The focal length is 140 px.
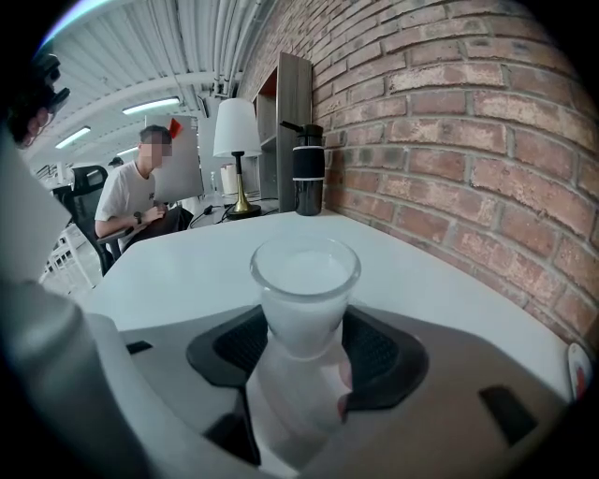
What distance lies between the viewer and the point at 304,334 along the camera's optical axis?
2.92 inches

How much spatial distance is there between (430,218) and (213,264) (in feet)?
1.283

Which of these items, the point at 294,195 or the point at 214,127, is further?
the point at 214,127

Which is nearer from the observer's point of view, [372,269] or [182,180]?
[372,269]

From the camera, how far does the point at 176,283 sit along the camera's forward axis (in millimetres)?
158

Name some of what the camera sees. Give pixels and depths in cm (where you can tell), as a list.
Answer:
- cup (304, 300): 6.3 cm
- dish (582, 371)

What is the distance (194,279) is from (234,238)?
0.427ft

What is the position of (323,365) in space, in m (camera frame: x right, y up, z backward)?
(0.017, -0.101, -0.089)

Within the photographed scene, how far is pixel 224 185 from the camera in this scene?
0.979m

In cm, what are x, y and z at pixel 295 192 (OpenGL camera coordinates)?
(-2.0, 13.5, -40.4)

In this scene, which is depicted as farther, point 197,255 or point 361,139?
point 361,139

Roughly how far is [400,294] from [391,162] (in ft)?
0.866

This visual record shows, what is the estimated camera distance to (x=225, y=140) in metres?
0.333

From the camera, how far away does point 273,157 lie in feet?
2.072

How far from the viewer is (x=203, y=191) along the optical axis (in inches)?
53.03

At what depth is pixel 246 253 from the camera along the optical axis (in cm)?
23.6

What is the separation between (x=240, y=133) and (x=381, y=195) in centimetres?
42.1

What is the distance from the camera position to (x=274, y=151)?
0.613m
